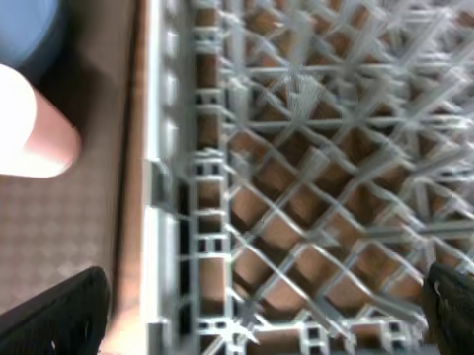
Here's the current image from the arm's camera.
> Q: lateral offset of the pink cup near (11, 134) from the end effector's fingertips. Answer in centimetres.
16.9 cm to the left
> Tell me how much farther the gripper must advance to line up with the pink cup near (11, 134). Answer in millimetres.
about 134 mm
